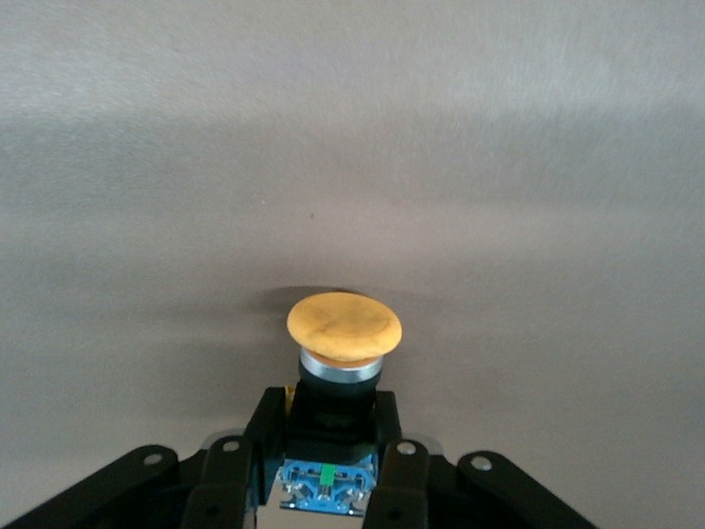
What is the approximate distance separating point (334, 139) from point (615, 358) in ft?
0.48

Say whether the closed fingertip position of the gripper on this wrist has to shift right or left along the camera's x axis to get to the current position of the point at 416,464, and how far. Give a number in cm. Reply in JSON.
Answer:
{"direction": "right", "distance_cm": 2.6}

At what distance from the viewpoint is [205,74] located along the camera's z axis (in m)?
0.14

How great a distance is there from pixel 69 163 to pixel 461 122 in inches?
5.44

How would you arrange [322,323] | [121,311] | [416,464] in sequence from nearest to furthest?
1. [416,464]
2. [322,323]
3. [121,311]

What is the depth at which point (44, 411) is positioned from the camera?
182 mm

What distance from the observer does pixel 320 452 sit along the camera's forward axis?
0.468 feet

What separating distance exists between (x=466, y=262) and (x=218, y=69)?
0.11 m

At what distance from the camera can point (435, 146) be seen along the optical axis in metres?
0.15

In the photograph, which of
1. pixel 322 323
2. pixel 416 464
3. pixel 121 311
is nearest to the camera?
pixel 416 464

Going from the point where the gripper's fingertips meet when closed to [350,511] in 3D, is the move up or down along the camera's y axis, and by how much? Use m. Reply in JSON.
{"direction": "down", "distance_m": 0.026}

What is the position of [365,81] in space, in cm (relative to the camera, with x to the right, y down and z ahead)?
(0.3, -6.3, 14.3)

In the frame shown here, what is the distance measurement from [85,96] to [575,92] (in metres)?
0.17

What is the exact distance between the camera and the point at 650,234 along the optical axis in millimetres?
161

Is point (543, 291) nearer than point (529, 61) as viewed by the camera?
No

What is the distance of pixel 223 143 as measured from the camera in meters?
0.15

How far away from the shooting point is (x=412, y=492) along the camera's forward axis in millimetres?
92

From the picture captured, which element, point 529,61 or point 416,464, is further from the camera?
point 529,61

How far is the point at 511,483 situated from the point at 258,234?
0.11m

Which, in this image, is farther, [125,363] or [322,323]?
[125,363]

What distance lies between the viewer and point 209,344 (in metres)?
0.17

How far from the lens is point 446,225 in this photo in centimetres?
15.9

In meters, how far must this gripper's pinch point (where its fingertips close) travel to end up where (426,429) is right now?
0.05

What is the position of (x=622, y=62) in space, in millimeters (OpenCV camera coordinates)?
(90, -69, 142)

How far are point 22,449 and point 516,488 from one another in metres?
0.21

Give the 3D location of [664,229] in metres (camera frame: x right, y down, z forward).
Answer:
(0.117, -0.015, 0.161)

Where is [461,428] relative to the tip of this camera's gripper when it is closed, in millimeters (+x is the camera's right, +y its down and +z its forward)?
(57, 8, 24)
